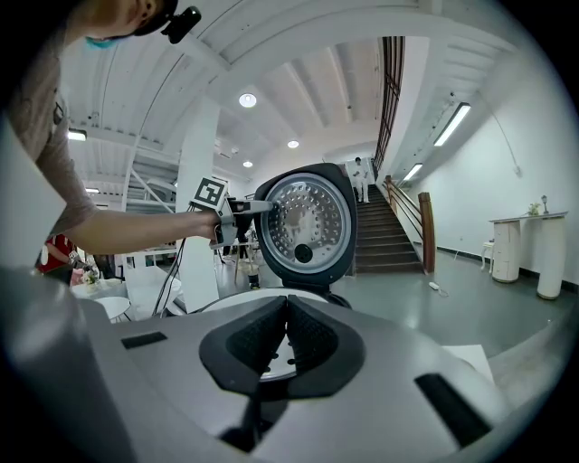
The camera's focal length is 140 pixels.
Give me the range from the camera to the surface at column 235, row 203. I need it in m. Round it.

0.3

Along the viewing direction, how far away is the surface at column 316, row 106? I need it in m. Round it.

4.8

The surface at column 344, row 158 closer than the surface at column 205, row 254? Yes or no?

No.

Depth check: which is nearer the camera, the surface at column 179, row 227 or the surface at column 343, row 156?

surface at column 179, row 227

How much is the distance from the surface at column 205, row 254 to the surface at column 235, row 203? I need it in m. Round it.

1.0

